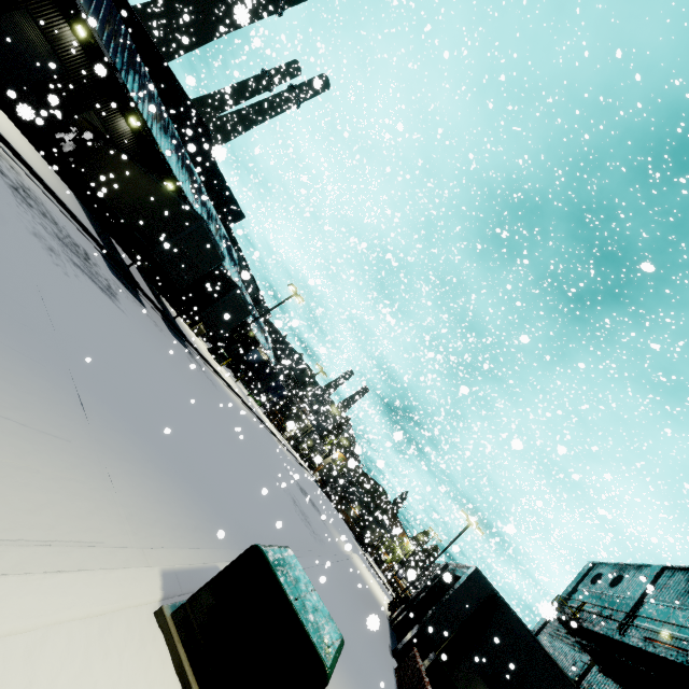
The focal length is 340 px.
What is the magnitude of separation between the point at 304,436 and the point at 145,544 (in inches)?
2242

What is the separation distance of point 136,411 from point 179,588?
417 centimetres

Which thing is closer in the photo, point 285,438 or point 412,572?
point 412,572

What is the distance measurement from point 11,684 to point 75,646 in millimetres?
492

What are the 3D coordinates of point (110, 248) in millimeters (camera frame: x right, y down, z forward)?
(-11735, -4829, 17266)

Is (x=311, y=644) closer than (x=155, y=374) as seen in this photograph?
Yes

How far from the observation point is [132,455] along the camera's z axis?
561cm

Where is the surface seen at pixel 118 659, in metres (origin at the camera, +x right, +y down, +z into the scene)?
(-1.70, 2.37, 2.60)

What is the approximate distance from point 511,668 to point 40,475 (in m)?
16.2

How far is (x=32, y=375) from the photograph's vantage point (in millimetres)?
4543

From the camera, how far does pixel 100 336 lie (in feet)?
26.3

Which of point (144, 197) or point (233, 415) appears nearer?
point (144, 197)

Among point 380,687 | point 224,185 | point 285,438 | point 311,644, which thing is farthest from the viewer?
point 285,438

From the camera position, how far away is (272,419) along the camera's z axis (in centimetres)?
5253

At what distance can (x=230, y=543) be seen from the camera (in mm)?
6980

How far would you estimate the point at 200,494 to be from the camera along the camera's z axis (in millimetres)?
7227

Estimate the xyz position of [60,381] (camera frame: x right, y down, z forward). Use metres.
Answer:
(-4.18, 0.55, 5.07)

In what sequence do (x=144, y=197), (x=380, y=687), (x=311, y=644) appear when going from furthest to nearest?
(x=144, y=197), (x=380, y=687), (x=311, y=644)

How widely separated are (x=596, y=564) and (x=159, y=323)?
36310mm

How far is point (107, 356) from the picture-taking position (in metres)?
7.54

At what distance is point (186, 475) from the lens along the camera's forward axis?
7.23 meters

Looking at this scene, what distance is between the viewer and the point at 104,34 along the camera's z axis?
1752 centimetres

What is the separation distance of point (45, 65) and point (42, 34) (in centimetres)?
142
